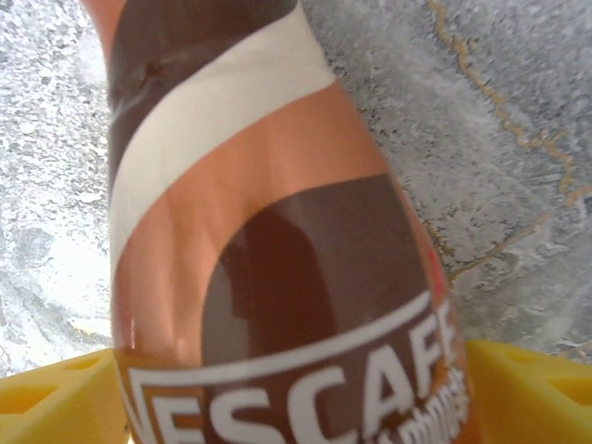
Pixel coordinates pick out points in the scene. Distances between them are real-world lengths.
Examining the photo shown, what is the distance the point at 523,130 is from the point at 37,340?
14.6cm

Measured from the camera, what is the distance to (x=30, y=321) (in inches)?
4.29

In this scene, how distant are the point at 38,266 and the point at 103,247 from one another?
0.02 meters

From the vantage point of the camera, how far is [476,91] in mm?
80

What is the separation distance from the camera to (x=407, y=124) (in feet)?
0.27

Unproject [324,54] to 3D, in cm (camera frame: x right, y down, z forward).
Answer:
(0.7, -3.8, 8.2)

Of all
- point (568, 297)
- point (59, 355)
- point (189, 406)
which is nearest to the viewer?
point (189, 406)

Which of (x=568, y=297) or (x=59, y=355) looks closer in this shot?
(x=568, y=297)

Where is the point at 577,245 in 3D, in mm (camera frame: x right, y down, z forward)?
(68, 6, 87)

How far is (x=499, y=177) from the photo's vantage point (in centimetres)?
8.5

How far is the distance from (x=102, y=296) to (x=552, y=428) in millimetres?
109

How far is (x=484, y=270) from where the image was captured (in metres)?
0.09

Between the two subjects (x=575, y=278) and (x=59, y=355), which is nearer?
(x=575, y=278)

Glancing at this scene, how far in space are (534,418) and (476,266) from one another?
1.41 inches

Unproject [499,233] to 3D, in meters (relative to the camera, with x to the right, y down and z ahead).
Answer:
(0.050, 0.003, 0.088)

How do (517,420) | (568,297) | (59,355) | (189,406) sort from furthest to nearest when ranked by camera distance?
(59,355)
(568,297)
(517,420)
(189,406)

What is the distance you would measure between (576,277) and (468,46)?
0.06 m

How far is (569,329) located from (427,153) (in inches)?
2.35

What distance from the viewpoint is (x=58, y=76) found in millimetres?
89

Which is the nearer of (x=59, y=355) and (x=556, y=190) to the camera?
(x=556, y=190)

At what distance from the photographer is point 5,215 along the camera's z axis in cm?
10.0

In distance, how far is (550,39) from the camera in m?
0.08

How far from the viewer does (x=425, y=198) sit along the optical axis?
0.09 metres
